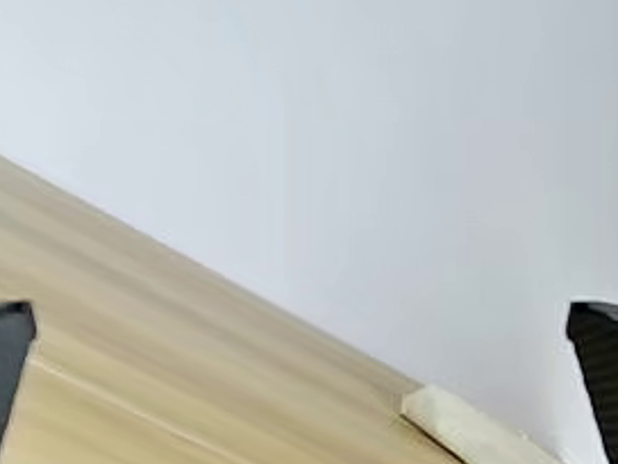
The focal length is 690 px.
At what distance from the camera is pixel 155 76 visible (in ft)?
2.088

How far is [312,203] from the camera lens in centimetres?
70.0

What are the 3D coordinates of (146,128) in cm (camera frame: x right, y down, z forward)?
(-15.4, -9.8, 64.7)

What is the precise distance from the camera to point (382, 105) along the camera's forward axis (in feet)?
2.269

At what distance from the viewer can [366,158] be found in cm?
70.0

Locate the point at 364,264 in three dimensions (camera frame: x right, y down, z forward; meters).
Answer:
(0.057, 0.035, 0.726)

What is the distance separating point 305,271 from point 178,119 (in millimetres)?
201

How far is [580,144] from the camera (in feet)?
2.450

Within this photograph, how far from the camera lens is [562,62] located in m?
0.722

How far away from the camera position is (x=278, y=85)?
664 millimetres

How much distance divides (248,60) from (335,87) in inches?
3.45

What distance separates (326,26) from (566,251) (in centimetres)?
35.2

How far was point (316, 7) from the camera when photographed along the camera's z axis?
654mm

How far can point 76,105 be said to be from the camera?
62.8 centimetres

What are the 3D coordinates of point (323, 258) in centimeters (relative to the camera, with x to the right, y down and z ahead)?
(1.4, 2.7, 71.5)

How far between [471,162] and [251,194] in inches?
8.91

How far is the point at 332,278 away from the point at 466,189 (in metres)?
0.163

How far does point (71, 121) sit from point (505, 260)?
466 mm
